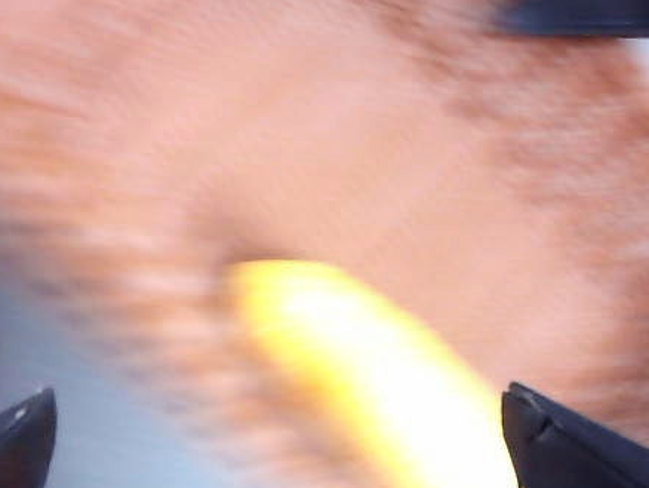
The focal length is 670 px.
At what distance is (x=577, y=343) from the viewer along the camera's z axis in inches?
11.41

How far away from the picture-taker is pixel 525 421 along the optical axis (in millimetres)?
107

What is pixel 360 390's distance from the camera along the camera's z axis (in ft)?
0.849

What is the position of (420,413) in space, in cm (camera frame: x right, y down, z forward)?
(3.7, 6.6, 26.2)

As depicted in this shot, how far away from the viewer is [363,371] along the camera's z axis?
0.260 metres

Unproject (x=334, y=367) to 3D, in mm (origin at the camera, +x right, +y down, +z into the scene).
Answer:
(4, 47, 258)

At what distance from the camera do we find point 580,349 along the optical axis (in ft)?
0.950

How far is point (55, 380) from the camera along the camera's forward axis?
0.871 ft

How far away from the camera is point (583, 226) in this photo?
0.970 ft

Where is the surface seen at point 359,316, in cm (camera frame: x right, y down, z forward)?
(1.3, 2.8, 26.1)

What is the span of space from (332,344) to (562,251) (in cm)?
11.0

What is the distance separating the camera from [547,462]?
0.099 meters

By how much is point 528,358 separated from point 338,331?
0.084m

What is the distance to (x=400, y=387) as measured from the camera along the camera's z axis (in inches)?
10.33
